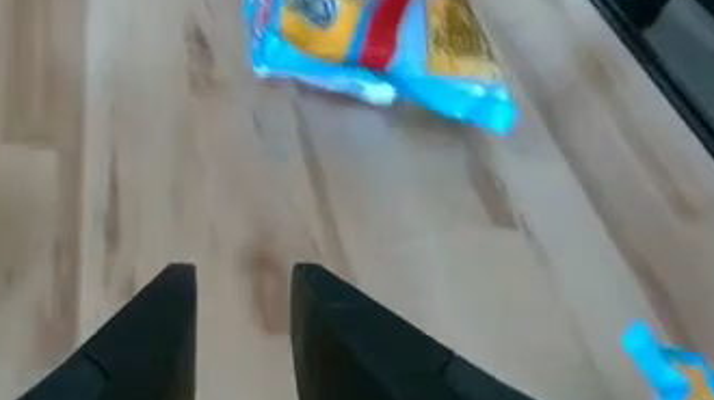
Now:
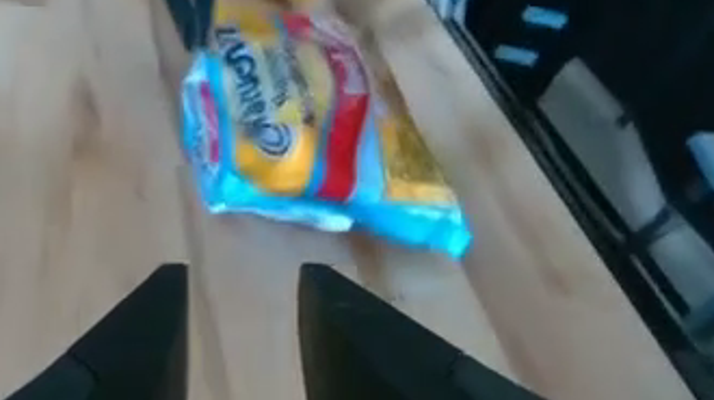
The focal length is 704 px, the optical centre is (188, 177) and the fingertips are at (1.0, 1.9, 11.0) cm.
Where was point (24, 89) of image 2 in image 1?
[140, 31]
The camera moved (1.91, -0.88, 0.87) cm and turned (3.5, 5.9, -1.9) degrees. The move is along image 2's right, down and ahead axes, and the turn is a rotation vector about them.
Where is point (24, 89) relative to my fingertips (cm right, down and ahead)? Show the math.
In image 1: (140, 31)
Lens distortion: small
Without the rotation = (140, 31) rotated by (-3.5, -5.9, 1.9) degrees = (72, 71)
Parallax in x = 72 - 24 = 48 px
Pixels from centre = 72 - 188 = -116 px
Depth = (focal length * move right - pixels from centre * move ahead) / parallax = (704 * 1.91 - (-116) * 0.87) / 48 = (1344.64 - (-100.92)) / 48 = 1445.56 / 48 = 30.1 cm
Right of the camera = (x - centre x) * depth / focal length = (24 - 188) * 30.1 / 704 = -7.0 cm
Down from the camera = (y - centre y) * depth / focal length = (89 - 177) * 30.1 / 704 = -3.8 cm
From the fingertips = (right, down, depth) - fingertips = (-7.0, -3.8, 30.1) - (1.0, 1.9, 11.0) = (-8.0, -5.7, 19.1) cm
Between the fingers? no
